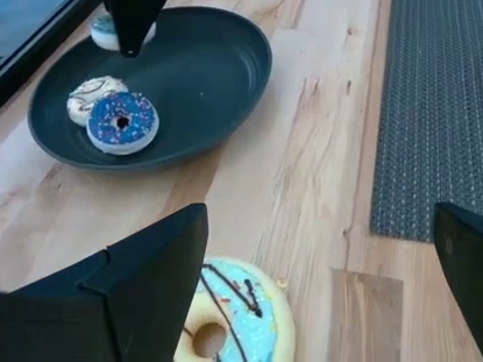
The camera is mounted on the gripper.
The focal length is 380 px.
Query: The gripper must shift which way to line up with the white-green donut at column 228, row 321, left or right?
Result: left
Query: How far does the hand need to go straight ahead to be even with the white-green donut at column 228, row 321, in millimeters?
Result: 39
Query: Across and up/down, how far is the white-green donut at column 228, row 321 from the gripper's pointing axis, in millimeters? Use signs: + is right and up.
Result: -38, -73
